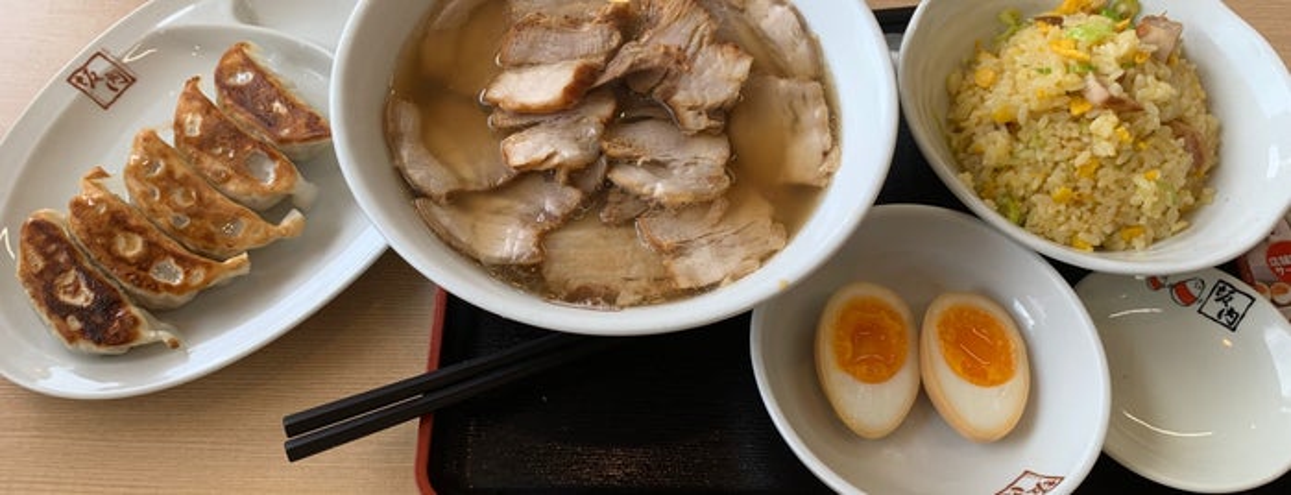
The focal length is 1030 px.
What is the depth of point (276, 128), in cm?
46.8
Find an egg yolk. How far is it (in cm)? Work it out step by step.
Pixel: (868, 340)
Edge pixels: (859, 298), (878, 381)
Apparent span = √((878 − 859)² + (381 − 298)²) = 85 px
Physical span ≈ 3.3 cm
Depth = focal length × physical span ÷ apparent span = 1030 × 3.3 ÷ 85 = 40.0 cm
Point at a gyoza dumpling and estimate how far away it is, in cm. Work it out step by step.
Pixel: (141, 250)
Edge pixels: (69, 204), (204, 289)
Apparent span = √((204 − 69)² + (289 − 204)²) = 160 px
Physical span ≈ 6.7 cm
Depth = focal length × physical span ÷ apparent span = 1030 × 6.7 ÷ 160 = 43.1 cm
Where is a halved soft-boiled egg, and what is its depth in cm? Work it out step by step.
Pixel: (868, 359)
Edge pixels: (859, 283), (876, 436)
Apparent span = √((876 − 859)² + (436 − 283)²) = 154 px
Physical span ≈ 5.9 cm
Depth = focal length × physical span ÷ apparent span = 1030 × 5.9 ÷ 154 = 39.5 cm
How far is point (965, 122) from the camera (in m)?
0.43
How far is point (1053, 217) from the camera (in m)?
0.41
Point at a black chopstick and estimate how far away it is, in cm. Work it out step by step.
Pixel: (431, 392)
Edge pixels: (287, 440), (612, 337)
Apparent span = √((612 − 287)² + (440 − 337)²) = 341 px
Physical span ≈ 12.7 cm
Depth = focal length × physical span ÷ apparent span = 1030 × 12.7 ÷ 341 = 38.4 cm
